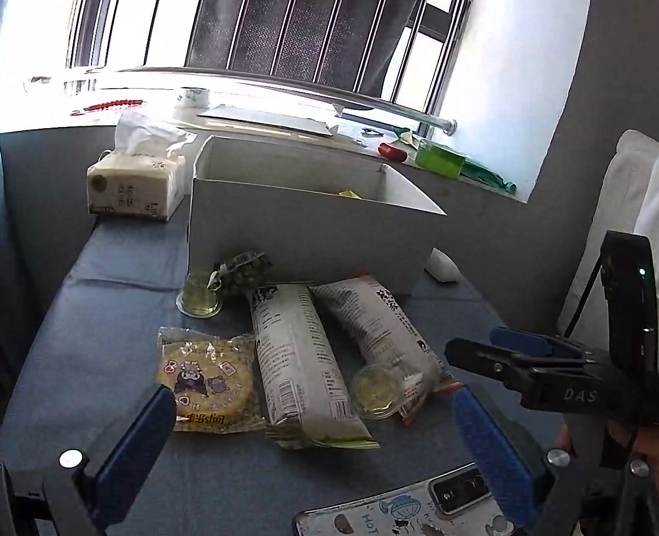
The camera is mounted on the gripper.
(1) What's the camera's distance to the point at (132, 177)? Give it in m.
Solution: 0.384 m
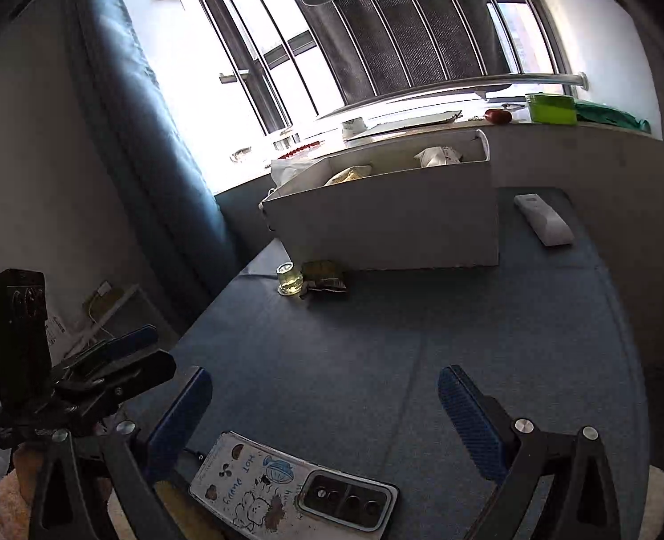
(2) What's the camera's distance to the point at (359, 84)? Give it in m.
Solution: 0.790 m
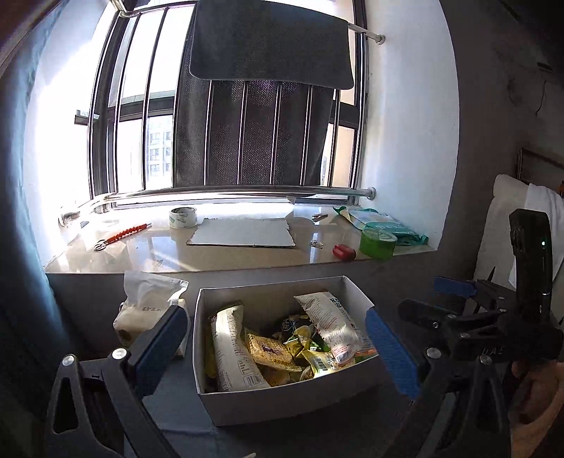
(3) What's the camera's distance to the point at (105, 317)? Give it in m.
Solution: 0.369 m
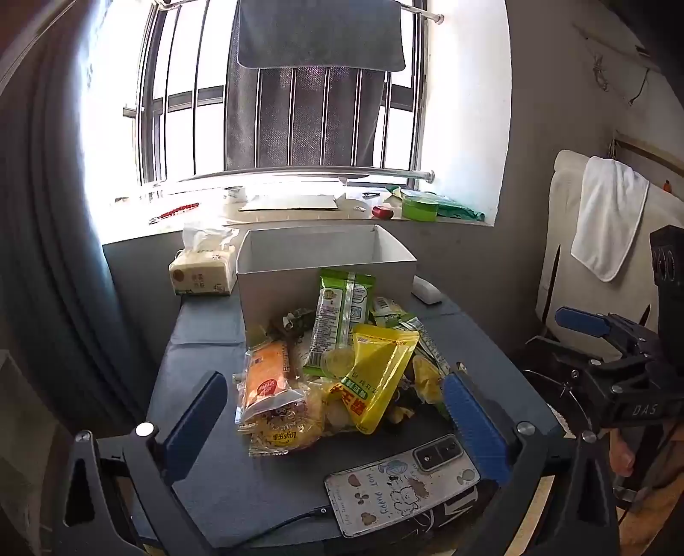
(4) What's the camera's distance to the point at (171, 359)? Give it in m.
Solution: 0.341 m
